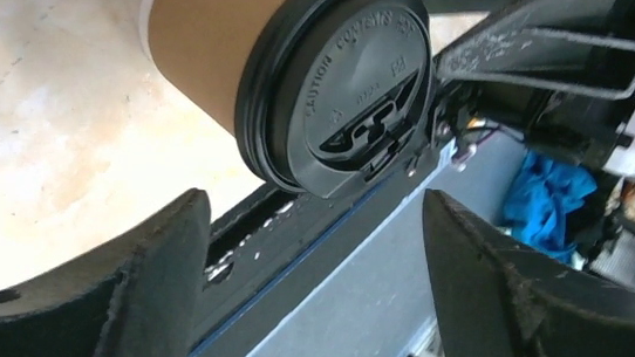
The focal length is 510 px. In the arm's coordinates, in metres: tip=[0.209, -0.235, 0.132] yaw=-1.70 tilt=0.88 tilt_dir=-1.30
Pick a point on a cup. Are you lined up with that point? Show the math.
Cup: at (213, 46)
Spot straight below the gripper: (245, 159)
Offset right in the picture ≈ 0.013 m (measured parallel to the ground, though from here the point appears left of the landing spot)
Offset up in the picture ≈ 0.028 m
Picture right, in the arm's axes = (cos(yaw), sin(yaw)) = (cos(-1.70), sin(-1.70)) = (-0.129, -0.992)
Picture up, in the arm's axes = (-sin(yaw), cos(yaw)) = (0.992, -0.129)
Move = offset right * picture right + offset up * picture up = 0.013 * (-0.129, -0.992) + 0.028 * (0.992, -0.129) = (0.026, -0.017) m
New position = tip + move = (0.209, -0.235) + (0.026, -0.017) = (0.235, -0.252) m
Distance to move = sqrt(0.026^2 + (-0.017)^2) = 0.031 m
Lined up (within 0.02 m)? 0.031 >= 0.02, so no
